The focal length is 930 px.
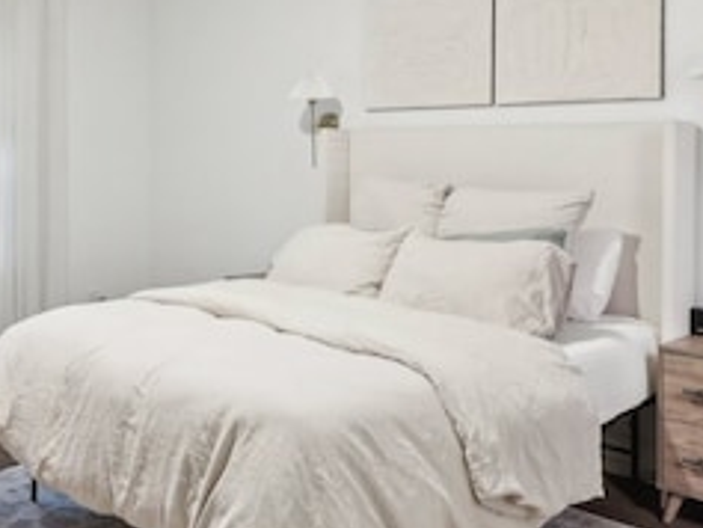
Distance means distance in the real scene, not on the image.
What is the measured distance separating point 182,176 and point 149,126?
18.7 inches

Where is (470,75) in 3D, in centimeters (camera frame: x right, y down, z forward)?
(52, -87, 434)

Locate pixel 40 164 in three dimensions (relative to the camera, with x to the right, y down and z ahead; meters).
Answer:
(-1.84, -0.59, 5.25)

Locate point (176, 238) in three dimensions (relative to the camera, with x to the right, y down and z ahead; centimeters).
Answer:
(-113, -17, 582)

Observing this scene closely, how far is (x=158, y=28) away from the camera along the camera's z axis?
5.85m

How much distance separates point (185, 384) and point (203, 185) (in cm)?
323

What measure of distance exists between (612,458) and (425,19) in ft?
6.88

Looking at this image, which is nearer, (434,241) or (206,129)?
(434,241)

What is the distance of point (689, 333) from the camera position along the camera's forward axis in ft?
12.3

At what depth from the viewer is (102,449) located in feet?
8.79

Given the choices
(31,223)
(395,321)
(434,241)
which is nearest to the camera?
(395,321)

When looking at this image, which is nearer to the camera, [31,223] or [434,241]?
[434,241]

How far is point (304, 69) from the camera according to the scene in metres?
5.05

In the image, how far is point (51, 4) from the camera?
5227mm

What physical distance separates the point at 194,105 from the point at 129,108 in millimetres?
490

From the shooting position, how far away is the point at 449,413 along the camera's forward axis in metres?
2.60

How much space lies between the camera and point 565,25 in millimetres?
4028

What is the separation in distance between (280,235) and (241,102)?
83cm

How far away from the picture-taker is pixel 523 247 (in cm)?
352

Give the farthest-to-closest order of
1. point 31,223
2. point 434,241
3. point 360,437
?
1. point 31,223
2. point 434,241
3. point 360,437

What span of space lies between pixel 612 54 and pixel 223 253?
2550 mm

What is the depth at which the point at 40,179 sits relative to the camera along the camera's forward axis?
5.26 metres

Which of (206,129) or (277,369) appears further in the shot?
(206,129)
